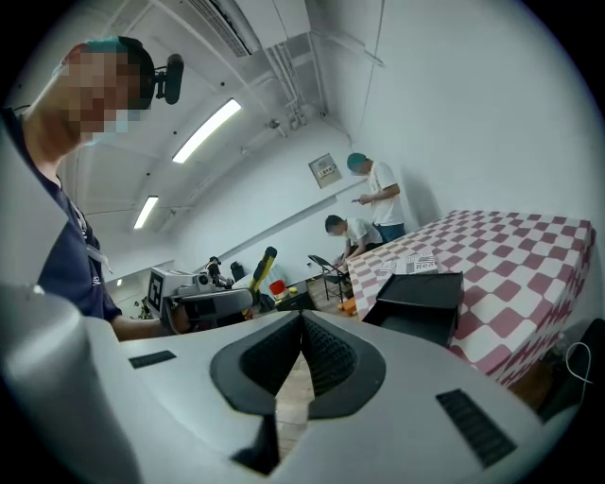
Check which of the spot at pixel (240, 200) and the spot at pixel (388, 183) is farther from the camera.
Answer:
the spot at pixel (240, 200)
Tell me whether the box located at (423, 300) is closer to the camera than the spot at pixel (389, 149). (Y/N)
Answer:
Y
